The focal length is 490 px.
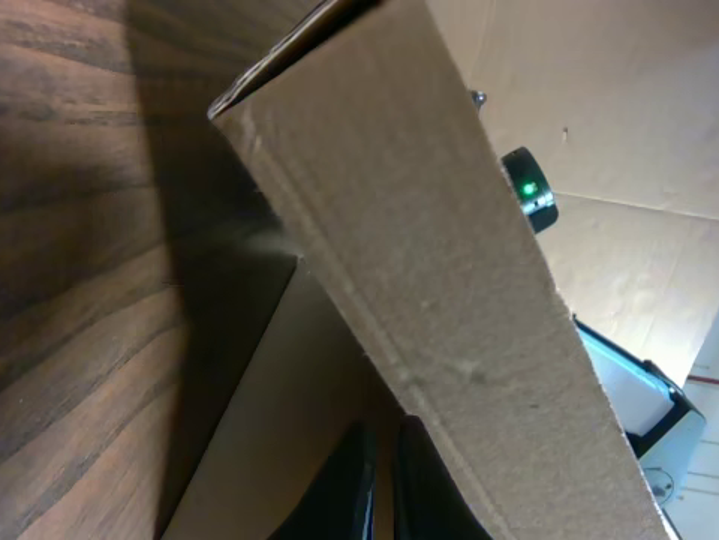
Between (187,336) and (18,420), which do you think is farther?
(187,336)

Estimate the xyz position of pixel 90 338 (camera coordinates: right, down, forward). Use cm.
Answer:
(-4.5, 1.2, 8.4)

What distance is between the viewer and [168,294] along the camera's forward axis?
0.114m

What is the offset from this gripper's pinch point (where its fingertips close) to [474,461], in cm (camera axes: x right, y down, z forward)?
(2.3, 1.0, 1.6)

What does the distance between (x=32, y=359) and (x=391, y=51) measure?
6.9cm

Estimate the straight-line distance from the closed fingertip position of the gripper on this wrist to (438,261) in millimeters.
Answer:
37

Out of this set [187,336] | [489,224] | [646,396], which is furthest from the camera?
[646,396]

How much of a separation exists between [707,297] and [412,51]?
3.838ft

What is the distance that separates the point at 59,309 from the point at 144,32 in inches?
1.91

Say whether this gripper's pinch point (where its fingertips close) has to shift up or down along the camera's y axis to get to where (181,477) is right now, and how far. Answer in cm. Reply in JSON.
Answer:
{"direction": "down", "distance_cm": 2.7}

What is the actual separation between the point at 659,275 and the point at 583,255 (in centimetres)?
16.8

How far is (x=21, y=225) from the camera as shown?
0.206 feet

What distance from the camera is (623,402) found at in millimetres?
446

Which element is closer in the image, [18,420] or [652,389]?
[18,420]

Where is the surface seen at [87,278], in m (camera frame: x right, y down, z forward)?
(-0.043, 0.001, 0.079)

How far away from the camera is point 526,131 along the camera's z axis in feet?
2.976

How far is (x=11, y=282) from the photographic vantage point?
0.063m

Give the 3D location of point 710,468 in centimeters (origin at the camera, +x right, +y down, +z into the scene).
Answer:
(243.7, 137.7, 323.7)

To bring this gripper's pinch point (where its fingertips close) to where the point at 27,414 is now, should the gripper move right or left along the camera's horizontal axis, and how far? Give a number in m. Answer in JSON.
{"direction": "left", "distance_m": 0.050}

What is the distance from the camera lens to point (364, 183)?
0.282 feet

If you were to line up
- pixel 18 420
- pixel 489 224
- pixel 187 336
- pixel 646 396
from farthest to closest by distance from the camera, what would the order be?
1. pixel 646 396
2. pixel 187 336
3. pixel 489 224
4. pixel 18 420

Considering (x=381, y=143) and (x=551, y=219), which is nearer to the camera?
(x=381, y=143)

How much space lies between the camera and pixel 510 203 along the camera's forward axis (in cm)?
8.9

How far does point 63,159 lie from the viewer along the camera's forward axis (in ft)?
0.227

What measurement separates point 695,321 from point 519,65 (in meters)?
0.665

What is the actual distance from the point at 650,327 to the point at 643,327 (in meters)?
0.016

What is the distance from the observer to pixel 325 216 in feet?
0.288
